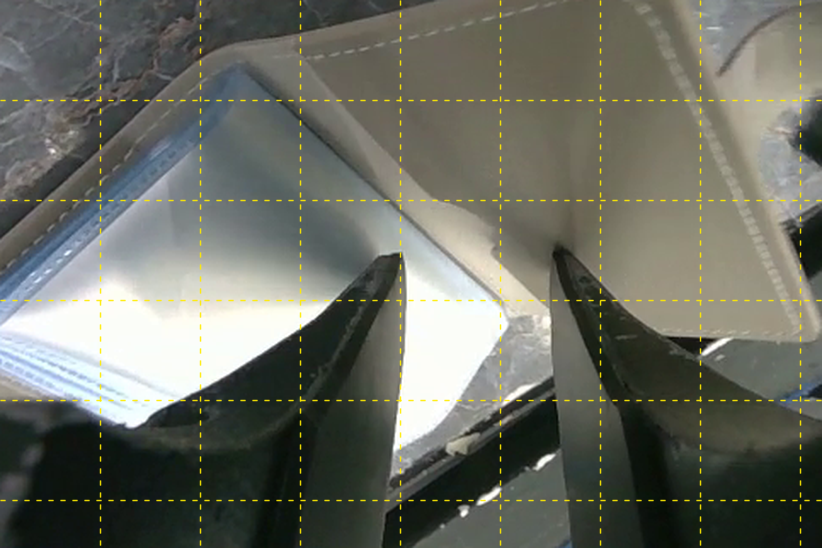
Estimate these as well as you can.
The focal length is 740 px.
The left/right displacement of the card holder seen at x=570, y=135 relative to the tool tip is 0.6 inches to the right.
